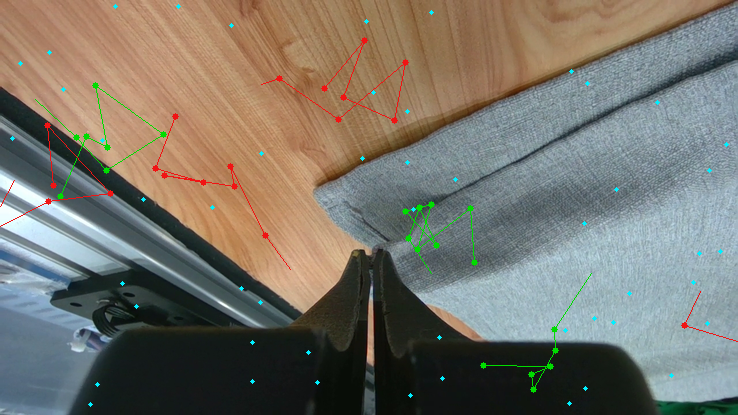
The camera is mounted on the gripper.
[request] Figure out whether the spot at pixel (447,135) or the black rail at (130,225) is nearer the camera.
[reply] The black rail at (130,225) and the spot at pixel (447,135) differ in depth, and the closer of them is the spot at pixel (447,135).
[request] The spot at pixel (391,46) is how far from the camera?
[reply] The spot at pixel (391,46) is at a depth of 4.2 inches.
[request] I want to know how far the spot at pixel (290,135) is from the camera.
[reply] The spot at pixel (290,135) sits 5.2 inches from the camera.
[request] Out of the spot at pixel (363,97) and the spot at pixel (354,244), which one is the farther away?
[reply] Looking at the spot at pixel (363,97) and the spot at pixel (354,244), the one further back is the spot at pixel (354,244).
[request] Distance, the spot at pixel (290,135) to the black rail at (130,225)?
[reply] The 3D distance between the spot at pixel (290,135) and the black rail at (130,225) comes to 4.5 inches.
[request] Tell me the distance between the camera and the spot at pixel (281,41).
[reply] The camera's distance to the spot at pixel (281,41) comes out to 4.1 inches.
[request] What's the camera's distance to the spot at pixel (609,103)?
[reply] As far as I can tell, the spot at pixel (609,103) is 4.9 inches from the camera.
